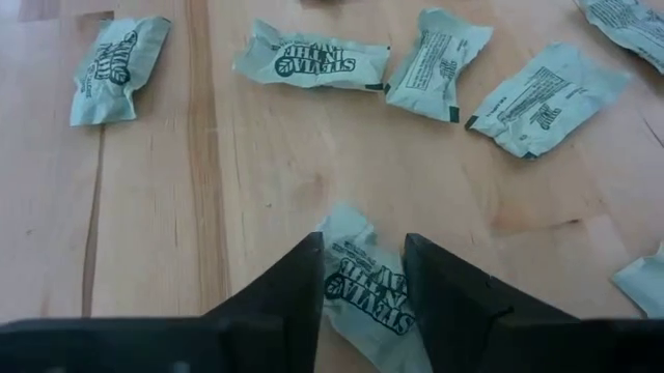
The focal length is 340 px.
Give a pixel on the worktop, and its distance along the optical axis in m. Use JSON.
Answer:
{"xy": [270, 166], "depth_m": 0.124}

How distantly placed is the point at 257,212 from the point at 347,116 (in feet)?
0.17

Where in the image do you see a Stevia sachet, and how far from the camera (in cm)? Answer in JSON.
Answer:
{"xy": [358, 271], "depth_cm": 10.5}

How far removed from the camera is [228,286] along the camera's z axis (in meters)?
0.11

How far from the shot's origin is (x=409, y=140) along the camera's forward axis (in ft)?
0.42

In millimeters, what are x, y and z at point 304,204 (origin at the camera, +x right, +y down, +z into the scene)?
(-11, 5, 118)

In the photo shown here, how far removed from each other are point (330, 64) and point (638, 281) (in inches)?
5.10

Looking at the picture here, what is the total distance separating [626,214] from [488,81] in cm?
7.0

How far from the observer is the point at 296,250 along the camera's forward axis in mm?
91

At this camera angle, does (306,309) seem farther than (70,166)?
No

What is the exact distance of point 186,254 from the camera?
0.11 m

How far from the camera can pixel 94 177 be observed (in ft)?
0.40

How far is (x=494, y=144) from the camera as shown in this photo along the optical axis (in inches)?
5.00

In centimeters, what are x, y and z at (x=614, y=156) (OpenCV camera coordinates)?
(10.5, -1.2, 12.4)

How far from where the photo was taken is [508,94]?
13.2 centimetres

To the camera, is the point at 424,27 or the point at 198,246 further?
the point at 424,27

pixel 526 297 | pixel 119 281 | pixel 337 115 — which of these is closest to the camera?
pixel 526 297

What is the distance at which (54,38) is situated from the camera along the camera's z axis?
150mm

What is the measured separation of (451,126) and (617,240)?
0.222 feet
